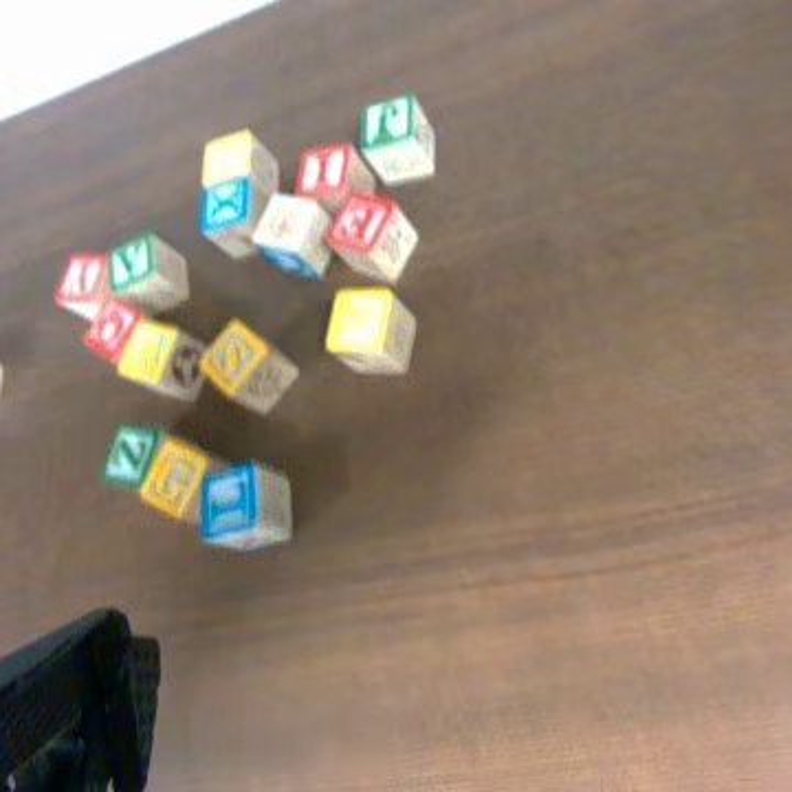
Turn the image a quarter turn anticlockwise: which of the blue-faced cube near x=245, y=493 or the yellow cube near x=372, y=320 is then nearer the left-hand edge? The yellow cube.
Keeping the yellow cube near x=372, y=320 visible while masking the blue-faced cube near x=245, y=493, from which side of the image should a card slide in: right or left? Left.
A list of the two items meant to run from right to left was accidentally written left to right. Which item heads that mistaken list, the blue-faced cube near x=245, y=493 or the yellow cube near x=372, y=320? The blue-faced cube.
If the picture were flipped upside down, would the blue-faced cube near x=245, y=493 be below the yellow cube near x=372, y=320? No.
